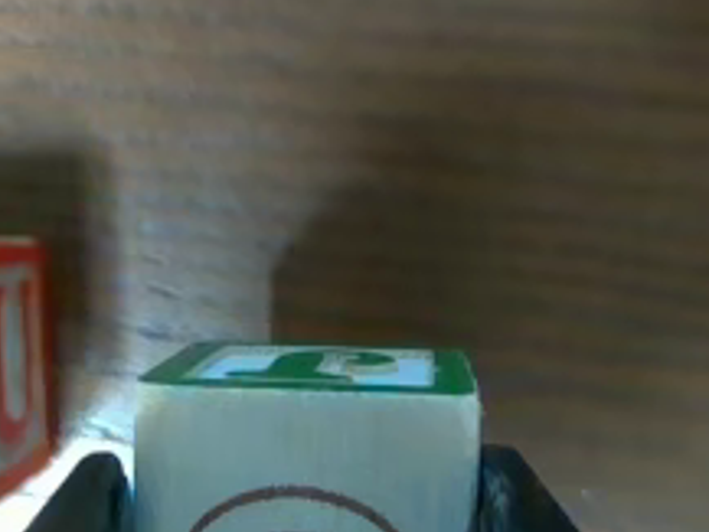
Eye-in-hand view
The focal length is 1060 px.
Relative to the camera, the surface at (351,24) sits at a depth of 13.6 cm.
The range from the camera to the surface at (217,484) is 9.0 cm.
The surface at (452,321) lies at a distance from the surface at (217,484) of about 5.4 cm.
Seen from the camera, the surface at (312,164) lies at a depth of 13.6 cm.
